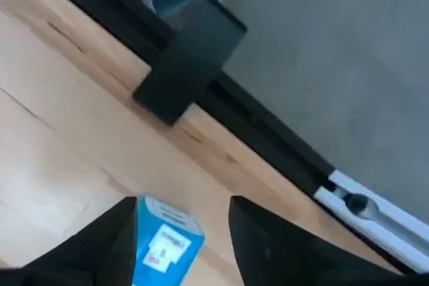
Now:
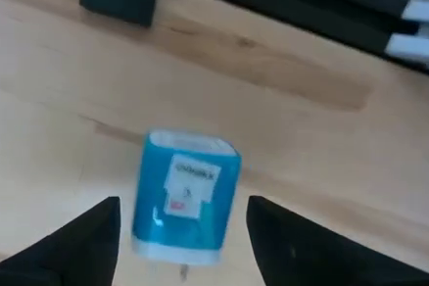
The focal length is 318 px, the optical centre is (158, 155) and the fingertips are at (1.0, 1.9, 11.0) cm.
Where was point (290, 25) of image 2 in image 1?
[260, 157]
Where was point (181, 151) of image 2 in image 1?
[168, 223]
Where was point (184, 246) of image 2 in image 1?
out of view
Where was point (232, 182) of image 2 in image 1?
[194, 254]
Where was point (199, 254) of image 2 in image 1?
out of view
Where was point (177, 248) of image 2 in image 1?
out of view
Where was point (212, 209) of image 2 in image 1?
[175, 269]
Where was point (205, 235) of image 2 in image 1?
out of view
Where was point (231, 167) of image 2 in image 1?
[196, 244]
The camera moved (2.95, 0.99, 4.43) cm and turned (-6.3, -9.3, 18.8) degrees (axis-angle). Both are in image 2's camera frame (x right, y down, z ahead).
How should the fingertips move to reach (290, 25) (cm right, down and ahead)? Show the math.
In image 1: (260, 157)
Lens distortion: small
Without the rotation = (260, 157) rotated by (6.3, 9.3, -18.8) degrees = (310, 77)
Parallax in y = 77 - 25 = 52 px
Pixels from centre = 77 - 155 = -78 px
Depth = (focal length * move down - pixels from centre * move ahead) / parallax = (318 * 0.99 - (-78) * 4.43) / 52 = (314.82 - (-345.54)) / 52 = 660.36 / 52 = 12.7 cm
Right of the camera = (x - centre x) * depth / focal length = (290 - 158) * 12.7 / 318 = 5.3 cm
Down from the camera = (y - centre y) * depth / focal length = (25 - 155) * 12.7 / 318 = -5.2 cm
Offset = (right, down, depth) - fingertips = (5.3, -5.2, 12.7) - (1.0, 1.9, 11.0) = (4.3, -7.1, 1.7) cm
Would closing now pinch that exact spot? no
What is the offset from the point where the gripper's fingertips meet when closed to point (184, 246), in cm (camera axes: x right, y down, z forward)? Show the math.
In image 1: out of view, so can't triangulate
Depth: about 10.4 cm
Right of the camera = (x - centre x) * depth / focal length = (184 - 158) * 10.4 / 318 = 0.9 cm
Down from the camera = (y - centre y) * depth / focal length = (246 - 155) * 10.4 / 318 = 3.0 cm
Offset = (right, down, depth) - fingertips = (0.9, 3.0, 10.4) - (1.0, 1.9, 11.0) = (-0.1, 1.1, -0.6) cm
Would closing now pinch that exact spot? yes
